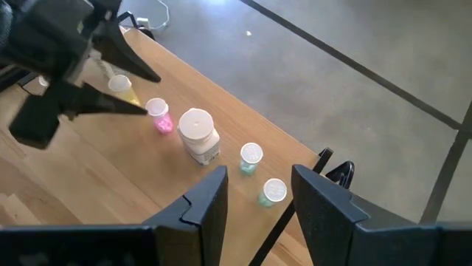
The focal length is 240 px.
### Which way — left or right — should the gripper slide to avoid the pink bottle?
right

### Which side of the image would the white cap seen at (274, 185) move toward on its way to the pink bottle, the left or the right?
left

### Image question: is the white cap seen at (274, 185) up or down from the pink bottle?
down

